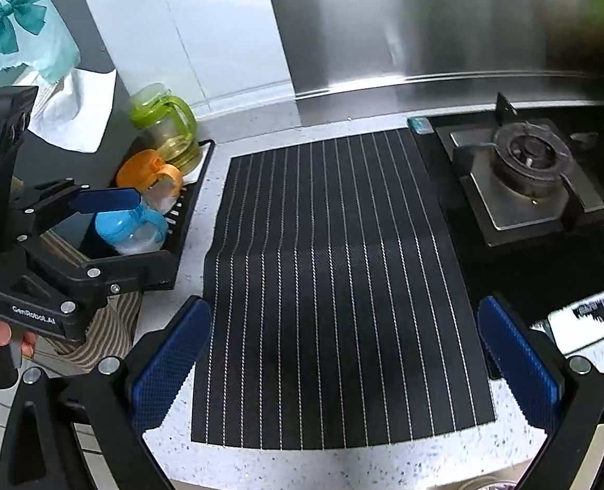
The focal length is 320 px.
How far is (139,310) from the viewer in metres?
0.391

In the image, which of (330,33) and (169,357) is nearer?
(169,357)

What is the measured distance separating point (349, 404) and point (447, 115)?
1.477 feet

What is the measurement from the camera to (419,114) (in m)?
0.483

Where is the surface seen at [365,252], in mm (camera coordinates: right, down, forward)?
(71, 8, 361)

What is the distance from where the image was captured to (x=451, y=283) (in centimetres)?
31.3

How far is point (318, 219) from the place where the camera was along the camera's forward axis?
40.7 centimetres

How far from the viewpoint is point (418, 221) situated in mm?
366

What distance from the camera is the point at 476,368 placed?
0.847ft

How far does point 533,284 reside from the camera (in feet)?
0.908

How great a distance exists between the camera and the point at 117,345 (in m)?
0.334

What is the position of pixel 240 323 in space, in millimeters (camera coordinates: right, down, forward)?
(-70, 88, 350)

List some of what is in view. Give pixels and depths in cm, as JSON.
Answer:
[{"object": "bench", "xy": [342, 465], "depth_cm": 24.3}, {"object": "striped mat", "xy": [337, 288], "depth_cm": 34.6}]

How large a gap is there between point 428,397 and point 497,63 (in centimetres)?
51.4

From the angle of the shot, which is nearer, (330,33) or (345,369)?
(345,369)

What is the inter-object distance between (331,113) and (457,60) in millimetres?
233

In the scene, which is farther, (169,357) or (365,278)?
(365,278)

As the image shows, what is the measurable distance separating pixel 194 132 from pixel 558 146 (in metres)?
0.551
